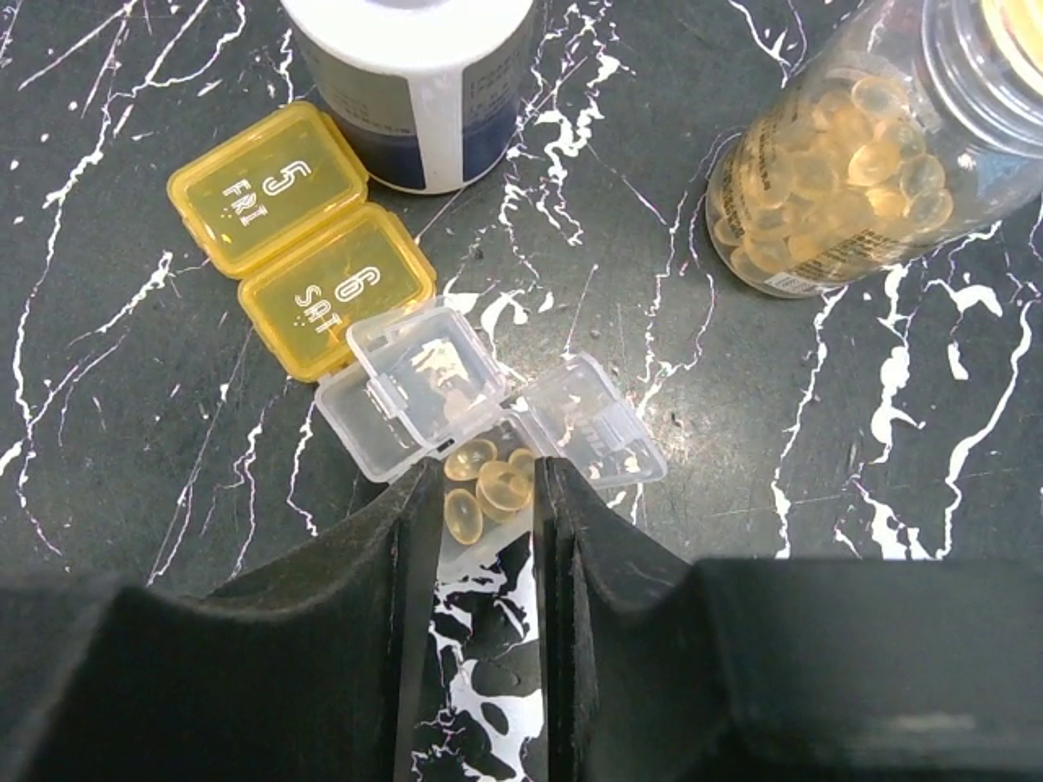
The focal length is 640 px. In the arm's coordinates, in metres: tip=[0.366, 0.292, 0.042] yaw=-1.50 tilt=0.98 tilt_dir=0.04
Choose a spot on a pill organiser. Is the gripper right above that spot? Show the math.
Pill organiser: pixel (272, 204)
Spot straight below the gripper: (487, 468)
Gap right in the image ≈ -0.050 m
Gap up in the image ≈ 0.061 m
Image right, in the arm's axes = (cos(yaw), sin(yaw)) = (cos(-1.50), sin(-1.50)) = (0.071, -0.997)
Image up, in the arm's axes = (-sin(yaw), cos(yaw)) = (0.997, 0.071)
Move = gap right · image right + gap up · image up = -0.050 · (0.071, -0.997) + 0.061 · (0.997, 0.071) = (0.057, 0.054) m
Goal = tip + move = (0.366, 0.292) + (0.057, 0.054) = (0.423, 0.346) m
Length of the move = √(0.057² + 0.054²) = 0.079 m
Lined up (within 0.02 m)? 0.079 ≥ 0.02, so no
